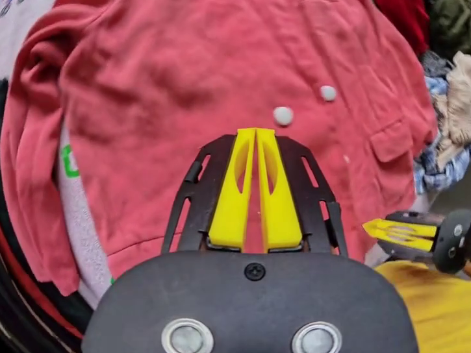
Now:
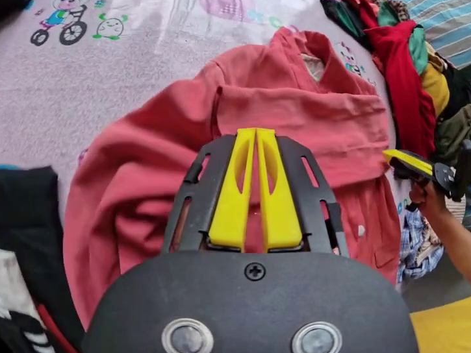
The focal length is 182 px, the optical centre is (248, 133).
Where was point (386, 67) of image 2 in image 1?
out of view
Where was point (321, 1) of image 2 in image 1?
out of view
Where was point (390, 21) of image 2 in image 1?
out of view
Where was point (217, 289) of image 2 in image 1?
on the gripper
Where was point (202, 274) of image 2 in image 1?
on the gripper
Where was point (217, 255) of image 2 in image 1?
on the gripper
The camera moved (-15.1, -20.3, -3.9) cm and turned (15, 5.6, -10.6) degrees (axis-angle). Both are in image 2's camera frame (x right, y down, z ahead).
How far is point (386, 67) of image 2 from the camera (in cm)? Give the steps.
Same point in image 1: out of view, so can't triangulate
Depth ≈ 57.0 cm
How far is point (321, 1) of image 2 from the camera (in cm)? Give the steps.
Same point in image 1: out of view, so can't triangulate
Depth ≈ 54.4 cm
